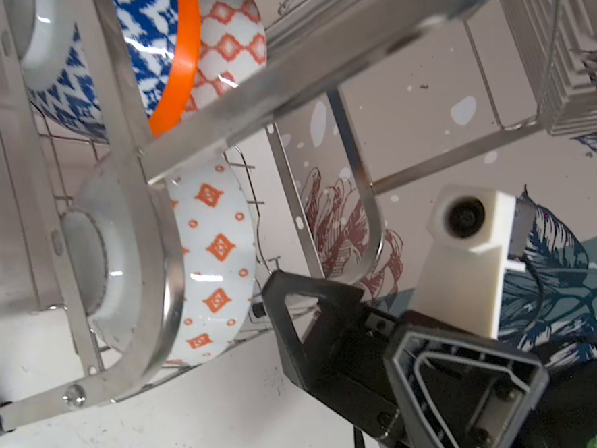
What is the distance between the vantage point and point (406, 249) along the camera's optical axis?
740 mm

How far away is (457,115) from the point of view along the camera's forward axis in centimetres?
71.0

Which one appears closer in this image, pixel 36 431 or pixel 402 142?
pixel 36 431

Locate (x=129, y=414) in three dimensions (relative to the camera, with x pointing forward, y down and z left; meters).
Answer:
(0.293, 0.125, 0.118)

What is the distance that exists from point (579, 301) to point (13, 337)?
0.664m

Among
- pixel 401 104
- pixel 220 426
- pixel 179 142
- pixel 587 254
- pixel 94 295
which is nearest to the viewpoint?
pixel 179 142

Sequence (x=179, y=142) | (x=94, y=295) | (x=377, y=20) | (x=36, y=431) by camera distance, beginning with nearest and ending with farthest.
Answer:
1. (x=377, y=20)
2. (x=179, y=142)
3. (x=94, y=295)
4. (x=36, y=431)

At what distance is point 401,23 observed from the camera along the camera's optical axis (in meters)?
0.124

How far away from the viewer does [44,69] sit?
208 millimetres

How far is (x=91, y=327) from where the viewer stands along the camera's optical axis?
0.618 ft

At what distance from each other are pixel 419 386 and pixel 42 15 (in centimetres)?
22.2

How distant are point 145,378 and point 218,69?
192 mm

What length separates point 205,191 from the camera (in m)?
0.196

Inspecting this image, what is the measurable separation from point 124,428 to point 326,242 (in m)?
0.539

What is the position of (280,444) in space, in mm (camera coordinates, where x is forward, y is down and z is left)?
(455, 210, 20)

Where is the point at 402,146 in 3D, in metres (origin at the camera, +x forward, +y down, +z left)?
(0.738, -0.102, -0.140)

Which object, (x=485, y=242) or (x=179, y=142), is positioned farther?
(x=485, y=242)

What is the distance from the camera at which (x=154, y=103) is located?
0.232 meters

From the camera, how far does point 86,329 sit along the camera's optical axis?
0.609ft

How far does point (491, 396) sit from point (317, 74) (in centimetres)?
15.9

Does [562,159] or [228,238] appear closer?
[228,238]

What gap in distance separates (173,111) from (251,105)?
133 mm

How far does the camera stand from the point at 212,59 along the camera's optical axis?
0.941ft
